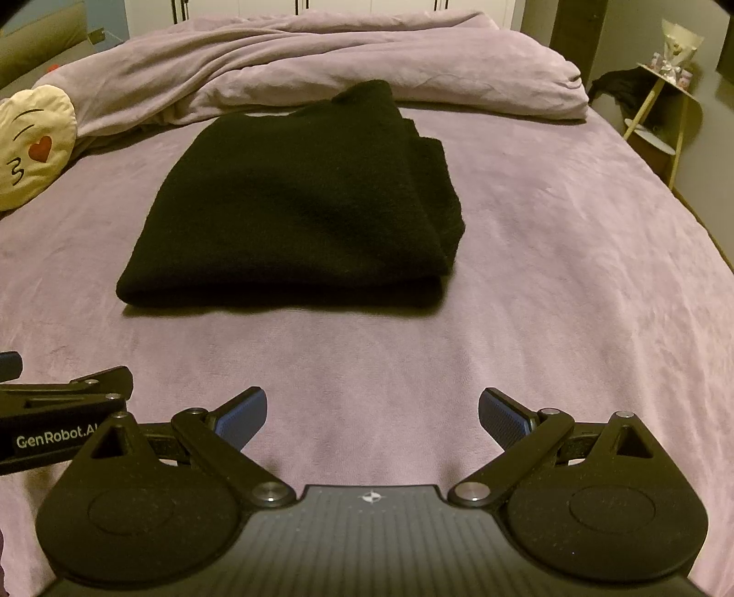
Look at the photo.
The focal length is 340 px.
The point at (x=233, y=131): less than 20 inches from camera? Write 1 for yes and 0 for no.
1
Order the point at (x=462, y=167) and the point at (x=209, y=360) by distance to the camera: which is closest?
The point at (x=209, y=360).
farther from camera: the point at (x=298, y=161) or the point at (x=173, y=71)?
The point at (x=173, y=71).
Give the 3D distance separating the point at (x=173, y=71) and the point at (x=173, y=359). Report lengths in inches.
Roughly 24.2 inches.
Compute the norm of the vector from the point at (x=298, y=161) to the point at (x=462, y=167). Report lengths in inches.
Roughly 9.0 inches.
